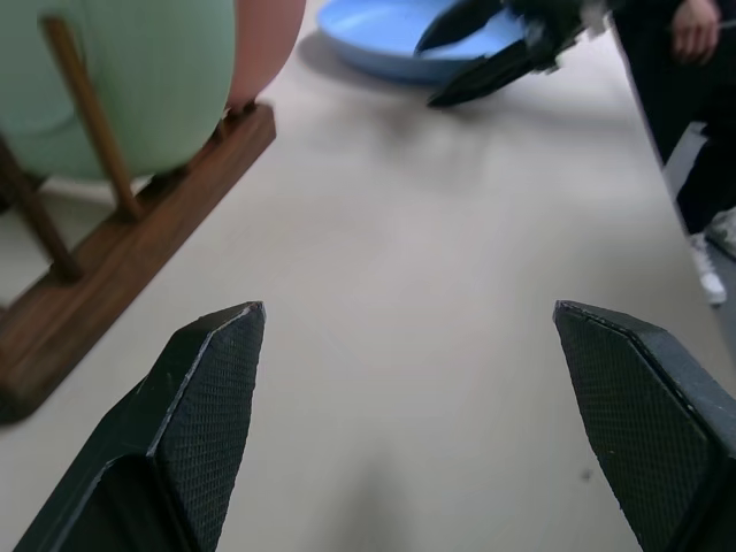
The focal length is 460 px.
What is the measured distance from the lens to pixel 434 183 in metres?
0.252

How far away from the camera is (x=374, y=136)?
28.8cm

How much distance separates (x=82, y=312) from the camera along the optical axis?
0.162m

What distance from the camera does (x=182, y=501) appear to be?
0.061 metres

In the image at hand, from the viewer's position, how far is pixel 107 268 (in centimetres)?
17.4

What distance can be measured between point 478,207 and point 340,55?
20.0cm

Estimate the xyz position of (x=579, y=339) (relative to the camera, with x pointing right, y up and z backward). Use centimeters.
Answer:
(4.2, -1.3, -9.1)

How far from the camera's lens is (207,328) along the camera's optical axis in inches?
3.09

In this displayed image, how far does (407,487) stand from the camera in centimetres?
13.6

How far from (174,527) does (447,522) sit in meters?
0.091

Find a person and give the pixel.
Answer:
[677, 104]

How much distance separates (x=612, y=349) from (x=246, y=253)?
0.166 meters

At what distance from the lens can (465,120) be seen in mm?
305

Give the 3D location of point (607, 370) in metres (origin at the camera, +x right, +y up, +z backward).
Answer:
(0.043, -0.017, -0.080)

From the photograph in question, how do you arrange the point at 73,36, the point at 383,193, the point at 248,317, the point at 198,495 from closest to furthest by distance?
the point at 198,495
the point at 248,317
the point at 73,36
the point at 383,193

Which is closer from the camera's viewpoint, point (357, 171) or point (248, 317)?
point (248, 317)

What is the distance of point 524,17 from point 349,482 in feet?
0.923

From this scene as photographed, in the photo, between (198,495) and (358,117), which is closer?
(198,495)
